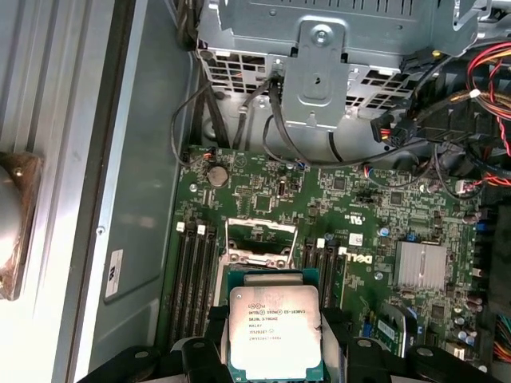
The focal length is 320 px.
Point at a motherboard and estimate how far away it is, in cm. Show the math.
Position in the image: (391, 249)
Edge pixels: (170, 245), (477, 269)
Size in the image = √((477 − 170)² + (269 − 245)²) = 308 px
Actual size ≈ 30.6 cm
Distance = focal length × actual size / size in the image = 320 × 30.6 / 308 = 31.8 cm
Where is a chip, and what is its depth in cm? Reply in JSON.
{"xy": [396, 197], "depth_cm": 31.7}
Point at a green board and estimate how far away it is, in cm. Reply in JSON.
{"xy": [336, 203], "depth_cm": 31.9}
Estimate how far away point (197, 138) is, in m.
0.342
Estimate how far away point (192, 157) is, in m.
0.326
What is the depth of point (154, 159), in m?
0.258
